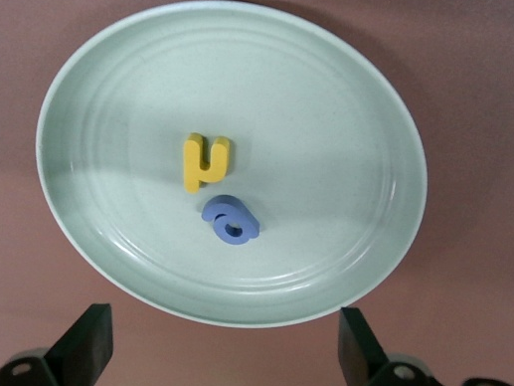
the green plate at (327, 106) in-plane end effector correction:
Right: 0.048 metres; up: 0.095 metres.
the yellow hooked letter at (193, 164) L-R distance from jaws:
Left: 0.020 metres.
